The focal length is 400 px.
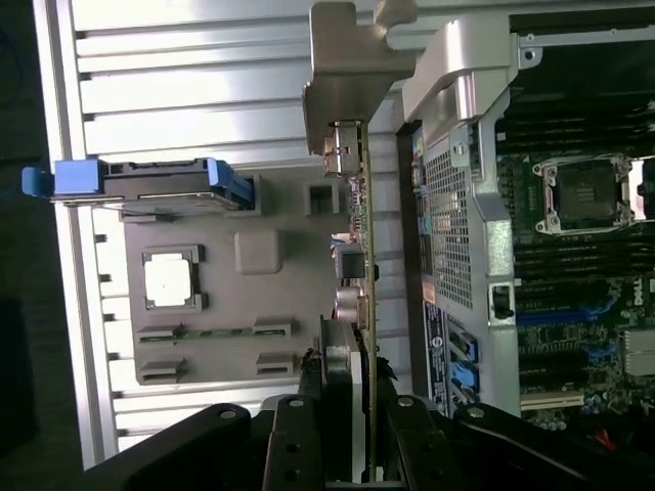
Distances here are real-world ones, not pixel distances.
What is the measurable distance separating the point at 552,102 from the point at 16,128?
1.58 meters

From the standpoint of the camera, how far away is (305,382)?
131mm

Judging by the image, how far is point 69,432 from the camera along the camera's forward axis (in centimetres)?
134.8

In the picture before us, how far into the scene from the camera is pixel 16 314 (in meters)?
1.34

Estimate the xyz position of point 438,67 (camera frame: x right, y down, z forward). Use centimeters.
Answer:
(7.0, -11.5, 25.1)

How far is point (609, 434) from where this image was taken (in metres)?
0.37

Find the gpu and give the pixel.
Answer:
(360, 255)

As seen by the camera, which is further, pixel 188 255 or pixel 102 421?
pixel 102 421

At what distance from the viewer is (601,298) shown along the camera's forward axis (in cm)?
39.2

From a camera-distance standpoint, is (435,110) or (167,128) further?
(167,128)

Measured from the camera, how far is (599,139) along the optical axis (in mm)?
383

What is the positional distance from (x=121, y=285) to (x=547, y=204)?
0.42 m

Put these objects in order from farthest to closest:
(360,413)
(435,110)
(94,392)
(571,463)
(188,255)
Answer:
(94,392)
(188,255)
(435,110)
(360,413)
(571,463)

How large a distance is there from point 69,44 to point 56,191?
24.9cm

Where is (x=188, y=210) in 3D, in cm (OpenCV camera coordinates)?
(-11.7, -3.4, 34.1)

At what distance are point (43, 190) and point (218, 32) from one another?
0.812ft

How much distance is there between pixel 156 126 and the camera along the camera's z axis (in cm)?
39.7

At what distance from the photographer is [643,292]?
39.4 centimetres
